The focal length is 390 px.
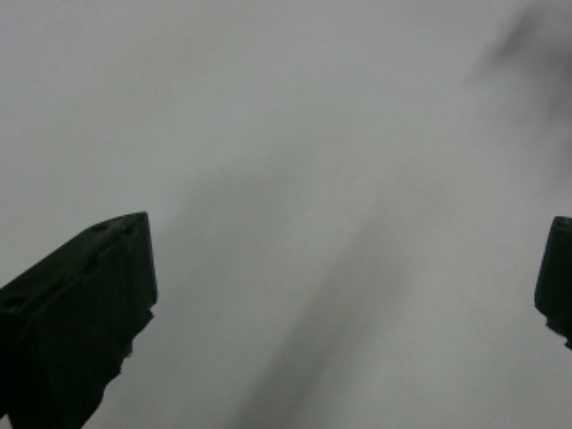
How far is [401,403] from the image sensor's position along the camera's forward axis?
180mm

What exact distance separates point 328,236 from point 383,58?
14.3 cm

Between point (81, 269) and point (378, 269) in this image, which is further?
point (378, 269)

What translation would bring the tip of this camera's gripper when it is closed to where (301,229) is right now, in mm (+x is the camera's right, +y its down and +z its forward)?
(-8, 1, 104)

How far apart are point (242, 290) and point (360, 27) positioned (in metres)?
0.210

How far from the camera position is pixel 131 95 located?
0.253 meters

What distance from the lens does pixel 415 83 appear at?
0.860 feet

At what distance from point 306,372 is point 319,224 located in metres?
0.078

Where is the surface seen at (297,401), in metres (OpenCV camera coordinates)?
(0.006, 0.087, 0.180)

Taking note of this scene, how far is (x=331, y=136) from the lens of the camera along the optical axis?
243mm

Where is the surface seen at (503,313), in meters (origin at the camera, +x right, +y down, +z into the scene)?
(0.115, 0.052, 0.197)

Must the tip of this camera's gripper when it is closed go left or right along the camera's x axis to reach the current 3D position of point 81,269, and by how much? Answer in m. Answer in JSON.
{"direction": "left", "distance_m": 0.052}

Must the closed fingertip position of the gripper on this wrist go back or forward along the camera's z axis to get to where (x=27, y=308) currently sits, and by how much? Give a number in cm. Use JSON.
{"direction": "back", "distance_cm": 5.3}

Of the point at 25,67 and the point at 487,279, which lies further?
the point at 25,67

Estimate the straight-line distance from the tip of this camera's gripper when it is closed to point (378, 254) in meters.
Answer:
0.105

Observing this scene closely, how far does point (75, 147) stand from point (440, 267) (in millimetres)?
222

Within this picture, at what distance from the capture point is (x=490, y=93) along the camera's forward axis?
0.851ft

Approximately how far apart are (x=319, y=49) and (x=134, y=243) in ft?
0.769

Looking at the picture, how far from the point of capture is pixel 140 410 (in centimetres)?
17.9

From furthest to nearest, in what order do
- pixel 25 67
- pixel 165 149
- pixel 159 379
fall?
pixel 25 67 > pixel 165 149 > pixel 159 379

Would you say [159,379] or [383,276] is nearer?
[159,379]

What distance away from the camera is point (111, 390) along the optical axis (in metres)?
0.182

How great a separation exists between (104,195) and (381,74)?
193mm

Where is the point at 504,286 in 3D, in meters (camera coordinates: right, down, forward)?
(0.119, 0.039, 0.203)

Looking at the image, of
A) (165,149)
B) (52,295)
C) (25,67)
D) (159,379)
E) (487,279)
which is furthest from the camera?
(25,67)

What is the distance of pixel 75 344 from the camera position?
0.067 metres

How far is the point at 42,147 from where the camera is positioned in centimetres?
23.6
